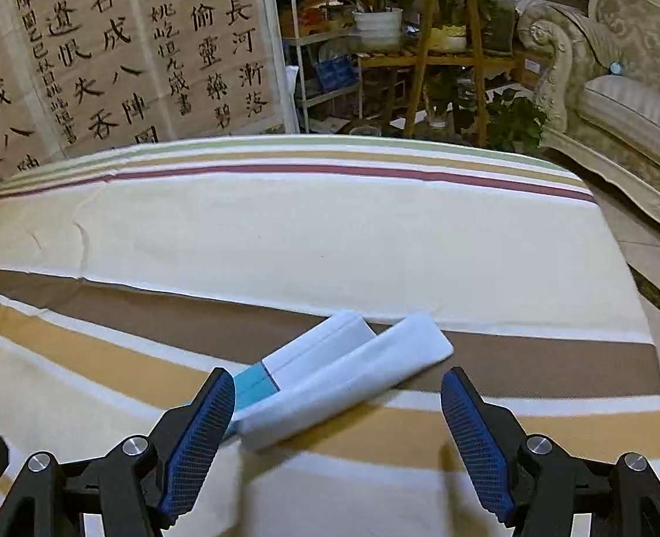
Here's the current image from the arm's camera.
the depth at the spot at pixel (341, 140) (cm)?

Approximately 28.3 cm.

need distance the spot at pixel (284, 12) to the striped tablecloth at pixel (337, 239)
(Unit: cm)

Around 113.3 cm.

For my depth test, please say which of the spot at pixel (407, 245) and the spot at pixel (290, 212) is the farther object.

The spot at pixel (290, 212) is further away.

